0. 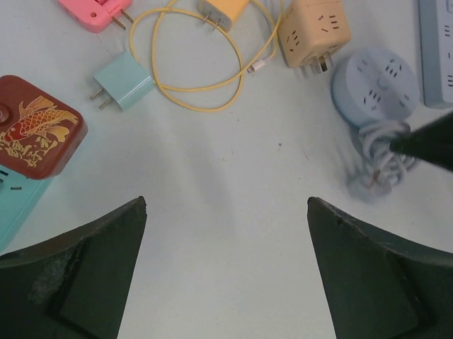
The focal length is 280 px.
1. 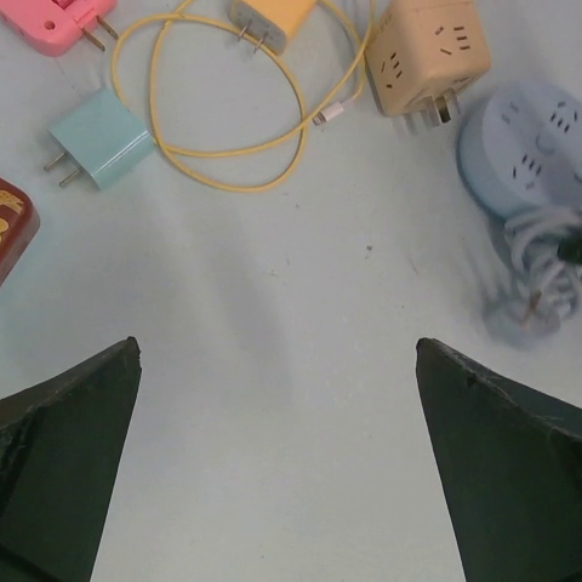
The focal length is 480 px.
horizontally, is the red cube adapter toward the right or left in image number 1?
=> left
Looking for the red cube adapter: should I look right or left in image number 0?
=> left
